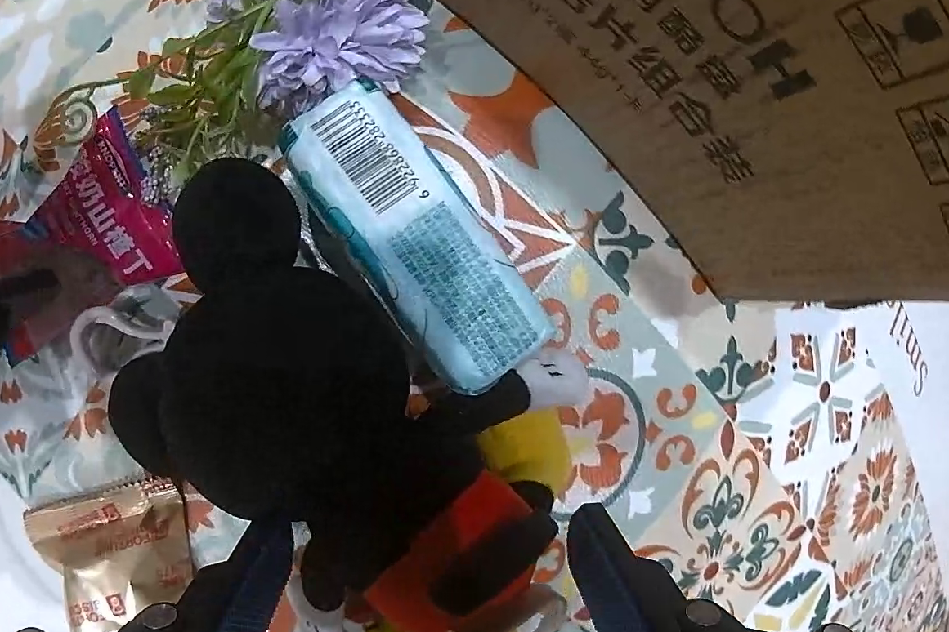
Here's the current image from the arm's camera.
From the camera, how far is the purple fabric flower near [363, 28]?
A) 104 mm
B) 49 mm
A
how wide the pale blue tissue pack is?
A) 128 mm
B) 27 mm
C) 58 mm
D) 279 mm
B
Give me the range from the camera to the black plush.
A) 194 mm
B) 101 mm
B
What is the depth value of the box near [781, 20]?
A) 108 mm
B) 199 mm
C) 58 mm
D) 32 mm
C
